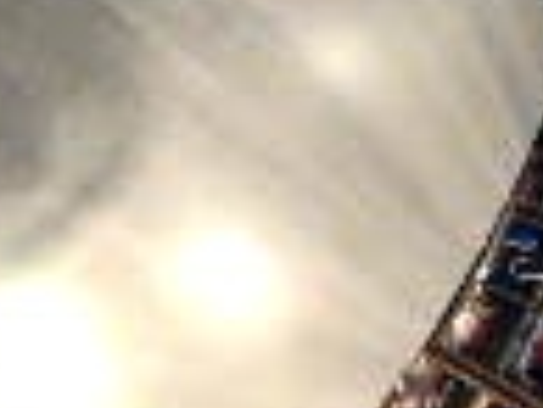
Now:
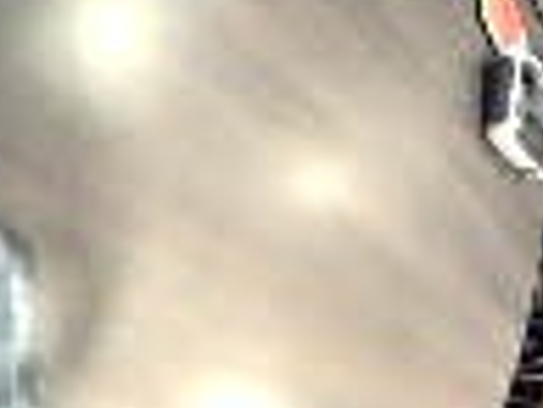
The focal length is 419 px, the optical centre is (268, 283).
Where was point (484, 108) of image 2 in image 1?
out of view
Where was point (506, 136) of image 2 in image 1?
out of view
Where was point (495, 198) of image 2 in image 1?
out of view
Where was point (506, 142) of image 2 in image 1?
out of view
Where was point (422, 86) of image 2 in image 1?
out of view
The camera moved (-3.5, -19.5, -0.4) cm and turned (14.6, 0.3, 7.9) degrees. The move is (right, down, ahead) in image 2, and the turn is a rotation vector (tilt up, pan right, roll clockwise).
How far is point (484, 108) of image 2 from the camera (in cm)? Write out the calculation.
Match in image 1: out of view, so can't triangulate
Depth ≈ 49.6 cm
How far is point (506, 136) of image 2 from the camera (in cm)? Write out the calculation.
Match in image 1: out of view, so can't triangulate
Depth ≈ 47.5 cm
